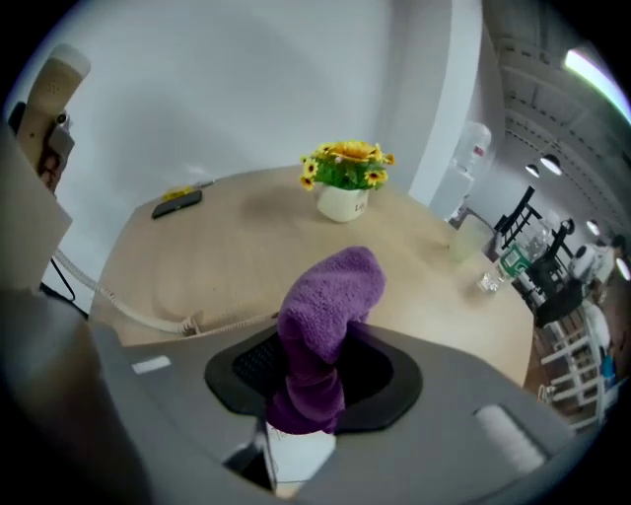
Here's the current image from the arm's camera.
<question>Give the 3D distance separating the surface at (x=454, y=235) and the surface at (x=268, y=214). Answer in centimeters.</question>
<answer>My estimate is 54.2 centimeters.</answer>
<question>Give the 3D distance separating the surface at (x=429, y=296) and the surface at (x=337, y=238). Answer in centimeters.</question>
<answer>My estimate is 20.8 centimeters.</answer>
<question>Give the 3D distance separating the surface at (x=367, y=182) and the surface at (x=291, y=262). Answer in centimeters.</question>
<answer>My estimate is 22.0 centimeters.</answer>
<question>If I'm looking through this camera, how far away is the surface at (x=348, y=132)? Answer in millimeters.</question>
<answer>629 millimeters, roughly.</answer>
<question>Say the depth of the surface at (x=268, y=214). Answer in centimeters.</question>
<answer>It's about 34.5 centimeters away.</answer>
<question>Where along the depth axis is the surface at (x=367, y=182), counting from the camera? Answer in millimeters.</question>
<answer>284 millimeters.</answer>
